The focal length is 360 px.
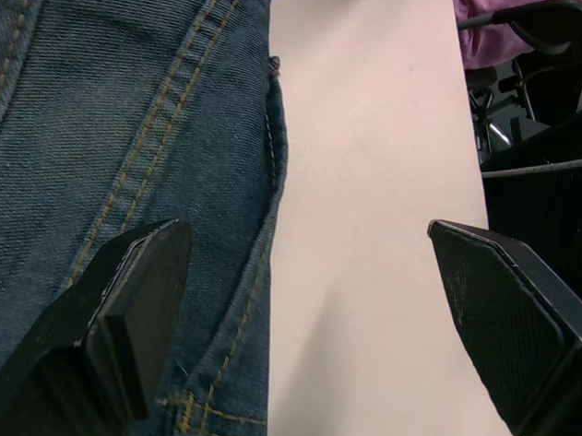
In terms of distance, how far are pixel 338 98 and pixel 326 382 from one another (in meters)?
0.145

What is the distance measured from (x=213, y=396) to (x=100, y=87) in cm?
10.0

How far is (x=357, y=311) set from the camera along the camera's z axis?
167 mm

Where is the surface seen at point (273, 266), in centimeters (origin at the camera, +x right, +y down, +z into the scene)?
(-0.7, 2.0, 15.3)

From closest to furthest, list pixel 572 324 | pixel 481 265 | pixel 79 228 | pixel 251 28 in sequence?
pixel 572 324 → pixel 481 265 → pixel 79 228 → pixel 251 28

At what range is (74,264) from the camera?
0.099 m

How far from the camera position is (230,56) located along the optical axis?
13.2 centimetres

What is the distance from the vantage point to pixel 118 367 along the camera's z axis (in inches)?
2.43

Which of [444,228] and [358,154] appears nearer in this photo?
[444,228]

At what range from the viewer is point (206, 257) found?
0.119 meters

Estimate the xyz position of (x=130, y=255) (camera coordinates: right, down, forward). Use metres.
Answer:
(-0.031, 0.007, 0.070)

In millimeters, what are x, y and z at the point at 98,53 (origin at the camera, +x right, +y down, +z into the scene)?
(-59, -50, 110)

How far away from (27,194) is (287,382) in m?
0.109

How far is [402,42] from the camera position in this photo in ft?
0.806

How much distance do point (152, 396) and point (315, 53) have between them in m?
0.188

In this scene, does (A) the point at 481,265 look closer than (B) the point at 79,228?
Yes

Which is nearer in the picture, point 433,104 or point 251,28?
point 251,28

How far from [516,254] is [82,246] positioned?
0.349 ft

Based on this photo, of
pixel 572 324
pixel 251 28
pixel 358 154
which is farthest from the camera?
pixel 358 154

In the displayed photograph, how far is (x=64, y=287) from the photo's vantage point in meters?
0.098

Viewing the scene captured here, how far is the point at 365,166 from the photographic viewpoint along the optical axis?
0.196 m

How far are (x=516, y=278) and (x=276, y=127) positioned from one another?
100 millimetres

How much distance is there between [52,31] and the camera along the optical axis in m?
0.103
